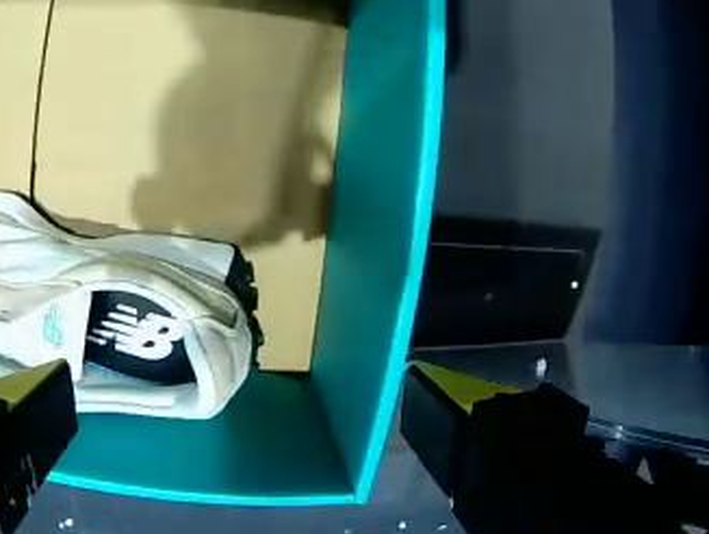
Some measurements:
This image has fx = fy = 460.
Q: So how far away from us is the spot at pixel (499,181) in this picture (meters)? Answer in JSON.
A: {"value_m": 0.361}
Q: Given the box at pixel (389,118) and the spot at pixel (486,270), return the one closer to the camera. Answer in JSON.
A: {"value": "box at pixel (389,118)"}
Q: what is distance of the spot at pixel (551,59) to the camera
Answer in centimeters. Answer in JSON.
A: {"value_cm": 35.2}
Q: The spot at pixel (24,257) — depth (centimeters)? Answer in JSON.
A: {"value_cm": 20.2}
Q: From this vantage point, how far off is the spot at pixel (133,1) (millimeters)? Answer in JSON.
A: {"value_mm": 243}
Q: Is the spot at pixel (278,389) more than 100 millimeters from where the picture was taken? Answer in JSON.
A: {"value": true}
